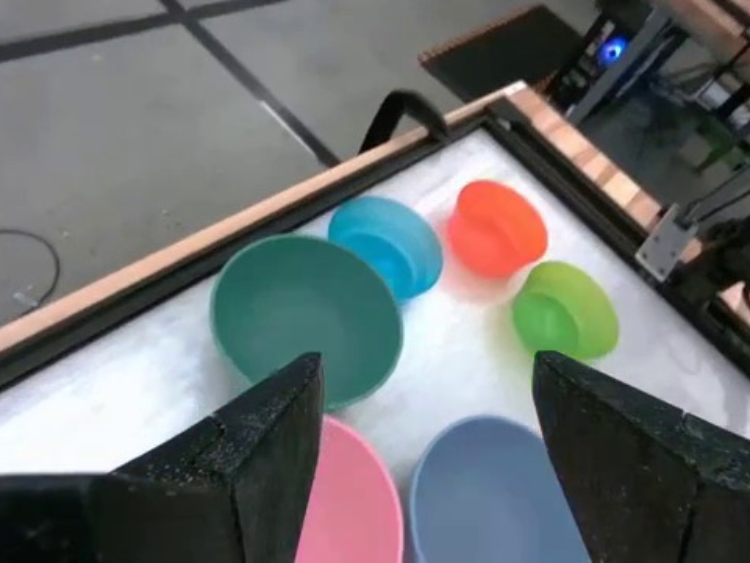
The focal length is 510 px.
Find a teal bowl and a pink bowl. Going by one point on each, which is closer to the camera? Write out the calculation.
Teal bowl: at (303, 299), depth: about 44.8 cm
Pink bowl: at (352, 529), depth: about 35.2 cm
Depths: 35.2 < 44.8
Answer: pink bowl
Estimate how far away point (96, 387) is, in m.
0.377
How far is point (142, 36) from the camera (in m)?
1.647
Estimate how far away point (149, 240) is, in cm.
124.2
